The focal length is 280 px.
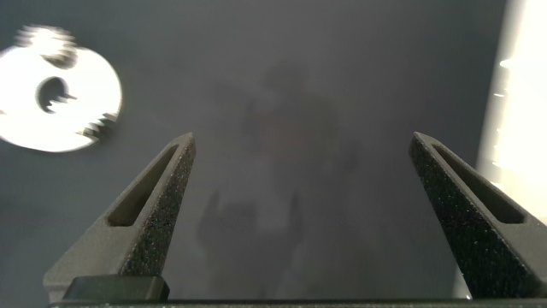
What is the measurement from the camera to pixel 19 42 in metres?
0.346

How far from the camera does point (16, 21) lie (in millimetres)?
348

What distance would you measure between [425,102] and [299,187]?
0.236 meters

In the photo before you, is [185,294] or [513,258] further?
[185,294]

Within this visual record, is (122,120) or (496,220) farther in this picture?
(122,120)

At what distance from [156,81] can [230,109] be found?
0.337ft

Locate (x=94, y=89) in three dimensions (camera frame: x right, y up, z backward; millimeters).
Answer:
(-230, 82, -347)

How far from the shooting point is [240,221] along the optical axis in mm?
360

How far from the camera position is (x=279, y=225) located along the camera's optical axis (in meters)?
0.366

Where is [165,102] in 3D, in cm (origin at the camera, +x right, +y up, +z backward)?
(-14.7, 6.8, -36.4)

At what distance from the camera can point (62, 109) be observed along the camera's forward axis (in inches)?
13.43

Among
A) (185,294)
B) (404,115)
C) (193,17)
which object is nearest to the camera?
(185,294)

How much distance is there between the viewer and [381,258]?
38.2 cm

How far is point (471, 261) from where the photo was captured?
84 mm

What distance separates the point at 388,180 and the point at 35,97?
1.546 ft

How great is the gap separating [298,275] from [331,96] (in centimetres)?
24.9

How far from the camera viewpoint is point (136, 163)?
1.144 ft

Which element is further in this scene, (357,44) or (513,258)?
(357,44)

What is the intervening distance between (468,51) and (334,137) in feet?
0.897

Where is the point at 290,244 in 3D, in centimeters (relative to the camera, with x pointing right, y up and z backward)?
(1.7, -11.8, -36.5)

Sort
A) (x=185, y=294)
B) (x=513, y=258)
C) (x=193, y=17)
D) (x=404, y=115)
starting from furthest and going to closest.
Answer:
(x=404, y=115)
(x=193, y=17)
(x=185, y=294)
(x=513, y=258)

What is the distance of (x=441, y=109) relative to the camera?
42.3 cm

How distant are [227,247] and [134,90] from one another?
0.776 ft
